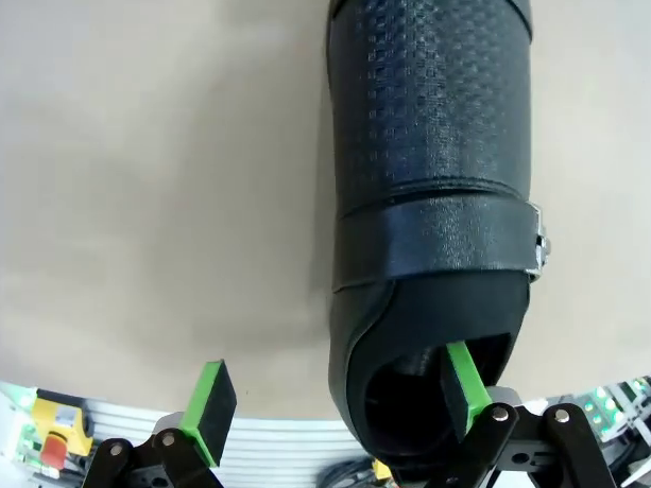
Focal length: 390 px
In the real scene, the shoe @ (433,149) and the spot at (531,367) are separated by 0.27 m, point to point.
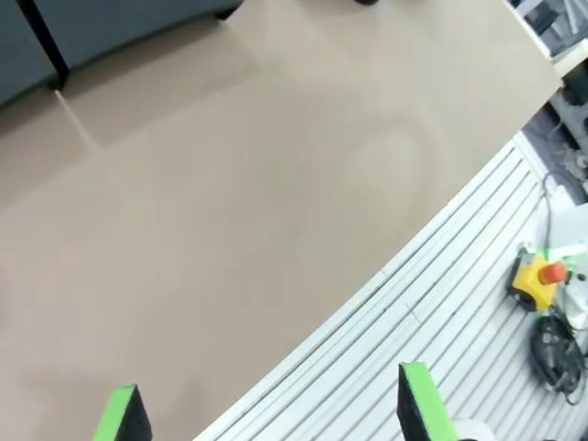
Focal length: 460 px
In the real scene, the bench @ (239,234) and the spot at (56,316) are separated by 0.20 m, point to point.
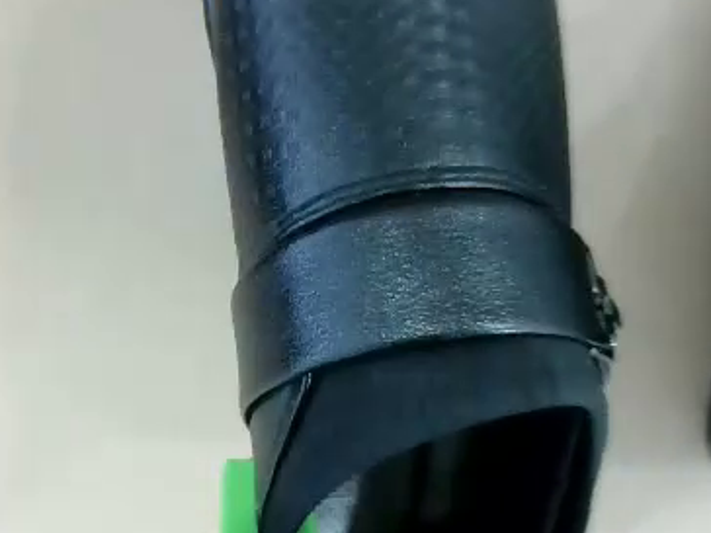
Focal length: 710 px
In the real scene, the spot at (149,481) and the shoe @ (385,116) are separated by 0.23 m, point to point.
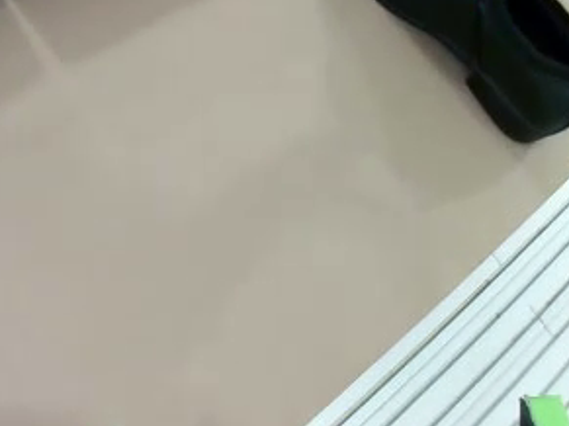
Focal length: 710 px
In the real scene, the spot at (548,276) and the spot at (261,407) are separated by 0.39 m, point to point.
